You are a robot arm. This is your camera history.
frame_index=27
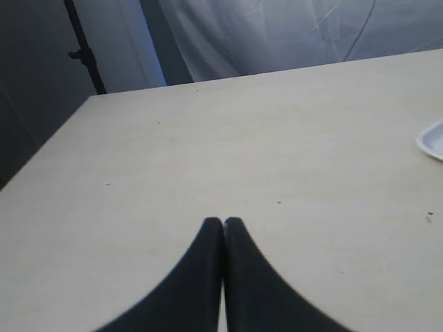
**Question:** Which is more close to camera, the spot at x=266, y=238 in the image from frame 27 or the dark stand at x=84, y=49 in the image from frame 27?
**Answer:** The spot at x=266, y=238 in the image from frame 27

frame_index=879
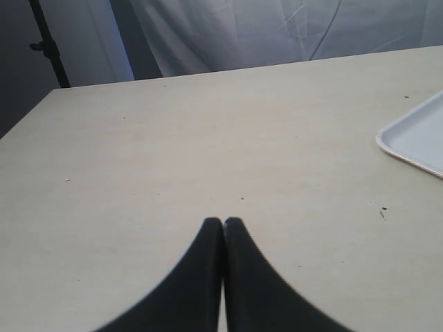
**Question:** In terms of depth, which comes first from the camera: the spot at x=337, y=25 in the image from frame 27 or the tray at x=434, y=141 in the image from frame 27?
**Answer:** The tray at x=434, y=141 in the image from frame 27

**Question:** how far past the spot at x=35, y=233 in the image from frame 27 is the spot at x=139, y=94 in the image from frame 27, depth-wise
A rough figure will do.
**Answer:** 30 cm

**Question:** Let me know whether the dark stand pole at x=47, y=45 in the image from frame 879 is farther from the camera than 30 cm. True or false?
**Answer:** True

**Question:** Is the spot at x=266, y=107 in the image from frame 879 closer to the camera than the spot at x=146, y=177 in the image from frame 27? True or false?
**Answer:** False

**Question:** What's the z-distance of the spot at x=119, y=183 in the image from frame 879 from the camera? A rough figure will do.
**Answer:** 42 cm

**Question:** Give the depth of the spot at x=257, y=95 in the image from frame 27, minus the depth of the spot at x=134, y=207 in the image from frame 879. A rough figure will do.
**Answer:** 21 cm

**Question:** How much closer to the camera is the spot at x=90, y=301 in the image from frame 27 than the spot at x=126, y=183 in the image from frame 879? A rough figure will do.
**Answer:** 11 cm

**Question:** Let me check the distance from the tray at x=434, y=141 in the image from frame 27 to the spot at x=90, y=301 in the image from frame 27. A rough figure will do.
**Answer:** 40 cm

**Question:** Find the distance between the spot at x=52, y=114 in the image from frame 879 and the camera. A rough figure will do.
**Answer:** 62 cm

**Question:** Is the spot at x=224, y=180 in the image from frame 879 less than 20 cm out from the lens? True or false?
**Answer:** False

